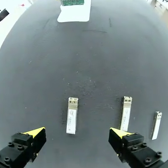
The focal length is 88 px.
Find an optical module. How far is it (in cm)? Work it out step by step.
Position in the image: (72, 115)
Opposite edges: (70, 134), (73, 97)
Size in pixels = sqrt((73 - 70)**2 + (134 - 97)**2) = 37 px
True size ~ 5.7 cm
Distance = focal length * true size / size in pixels = 88 * 5.7 / 37 = 13.6 cm
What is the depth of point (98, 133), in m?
0.127
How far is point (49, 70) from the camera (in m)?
0.146
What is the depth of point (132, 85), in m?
0.128
